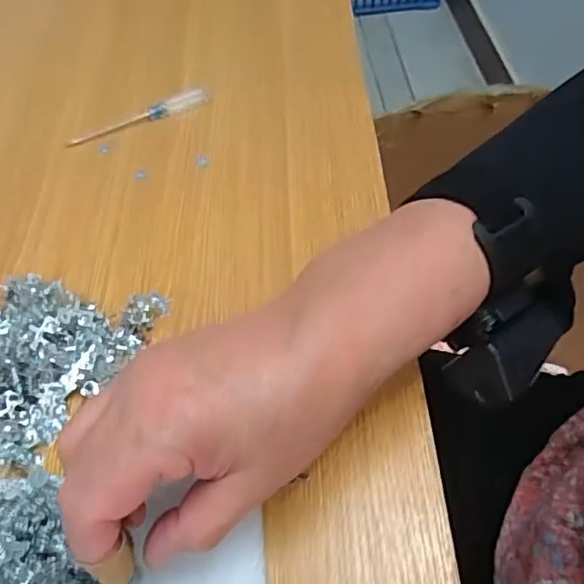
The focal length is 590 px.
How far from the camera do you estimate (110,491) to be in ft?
0.614

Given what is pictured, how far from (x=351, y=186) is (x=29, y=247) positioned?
227mm

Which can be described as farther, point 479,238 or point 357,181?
point 357,181

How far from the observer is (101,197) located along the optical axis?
1.391 feet

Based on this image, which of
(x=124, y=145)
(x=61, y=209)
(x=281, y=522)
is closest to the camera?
(x=281, y=522)

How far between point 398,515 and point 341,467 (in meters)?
0.034

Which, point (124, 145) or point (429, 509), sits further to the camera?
point (124, 145)

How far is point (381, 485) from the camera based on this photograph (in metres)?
0.281

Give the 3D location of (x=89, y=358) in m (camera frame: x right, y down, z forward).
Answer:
(-0.112, 0.036, 0.313)

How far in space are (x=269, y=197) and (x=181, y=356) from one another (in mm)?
225

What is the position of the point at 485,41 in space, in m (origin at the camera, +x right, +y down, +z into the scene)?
(0.647, -0.843, 2.197)

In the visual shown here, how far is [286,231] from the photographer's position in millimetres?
404

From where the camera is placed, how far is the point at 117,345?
12.74 inches

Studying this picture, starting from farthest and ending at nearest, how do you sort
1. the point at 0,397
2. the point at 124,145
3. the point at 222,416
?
the point at 124,145
the point at 0,397
the point at 222,416

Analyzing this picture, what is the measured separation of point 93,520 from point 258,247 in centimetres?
23.6

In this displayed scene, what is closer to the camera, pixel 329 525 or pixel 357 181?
pixel 329 525

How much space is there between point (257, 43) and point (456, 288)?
119.1 centimetres

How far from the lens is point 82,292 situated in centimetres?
36.5

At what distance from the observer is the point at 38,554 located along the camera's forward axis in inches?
8.94

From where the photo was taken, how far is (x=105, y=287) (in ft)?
1.203

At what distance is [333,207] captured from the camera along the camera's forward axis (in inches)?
16.35

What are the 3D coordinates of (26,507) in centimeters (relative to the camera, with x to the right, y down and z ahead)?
(-12.1, 9.8, 24.9)

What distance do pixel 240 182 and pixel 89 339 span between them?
16.7 cm
